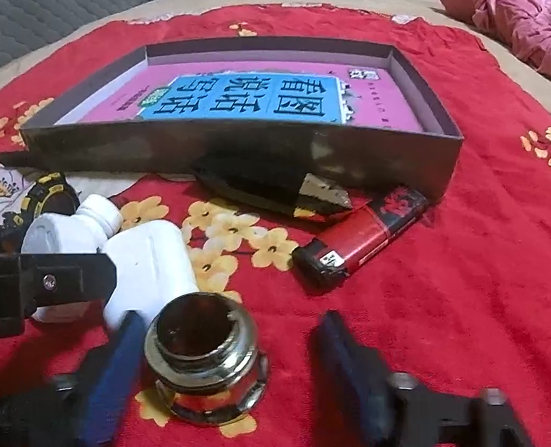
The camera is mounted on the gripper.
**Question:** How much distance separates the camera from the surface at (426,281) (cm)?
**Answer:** 13.7

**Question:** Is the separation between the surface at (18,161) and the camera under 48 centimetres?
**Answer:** Yes

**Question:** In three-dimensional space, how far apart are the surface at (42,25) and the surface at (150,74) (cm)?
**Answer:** 71.0

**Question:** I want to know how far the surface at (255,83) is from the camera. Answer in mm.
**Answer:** 286

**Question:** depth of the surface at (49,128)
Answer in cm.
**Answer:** 18.2

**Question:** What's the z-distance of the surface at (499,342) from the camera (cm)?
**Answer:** 11.1

